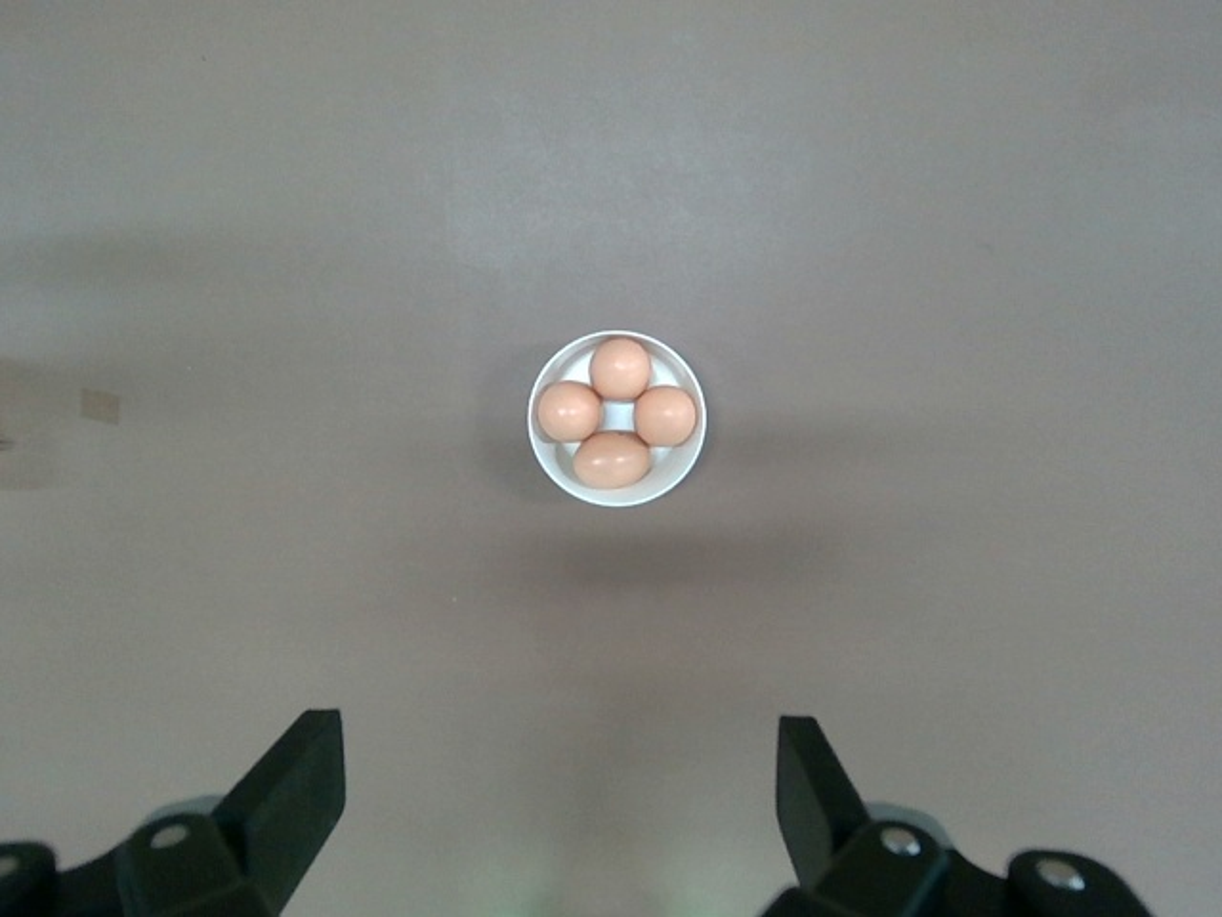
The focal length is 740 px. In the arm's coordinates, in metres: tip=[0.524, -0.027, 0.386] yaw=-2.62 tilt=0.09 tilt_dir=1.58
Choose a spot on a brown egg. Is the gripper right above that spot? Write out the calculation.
Brown egg: at (613, 459)
Going straight down, the gripper lands at: (616, 452)
Offset right in the picture ≈ -0.002 m
Offset up in the picture ≈ -0.005 m
Picture right, in the arm's axes = (cos(yaw), sin(yaw)) = (cos(-2.62), sin(-2.62)) = (-0.867, -0.498)
Picture up, in the arm's axes = (-sin(yaw), cos(yaw)) = (0.498, -0.867)
Move = offset right × picture right + offset up × picture up = -0.002 × (-0.867, -0.498) + (-0.005) × (0.498, -0.867) = (-0.001, 0.005) m
Target = tip + move = (0.524, -0.027) + (-0.001, 0.005) = (0.523, -0.022) m
Length of the move = √((-0.001)² + 0.005²) = 0.005 m
Lined up (within 0.02 m)? 0.005 < 0.02, so yes
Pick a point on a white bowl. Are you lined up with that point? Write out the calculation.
White bowl: at (569, 363)
Going straight down, the gripper lands at: (616, 452)
Offset right in the picture ≈ -0.033 m
Offset up in the picture ≈ 0.059 m
Picture right, in the arm's axes = (cos(yaw), sin(yaw)) = (cos(-2.62), sin(-2.62)) = (-0.867, -0.498)
Picture up, in the arm's axes = (-sin(yaw), cos(yaw)) = (0.498, -0.867)
Move = offset right × picture right + offset up × picture up = -0.033 × (-0.867, -0.498) + 0.059 × (0.498, -0.867) = (0.058, -0.035) m
Target = tip + move = (0.524, -0.027) + (0.058, -0.035) = (0.582, -0.062) m
Length of the move = √(0.058² + (-0.035)²) = 0.068 m
Lined up (within 0.02 m)? 0.068 ≥ 0.02, so no
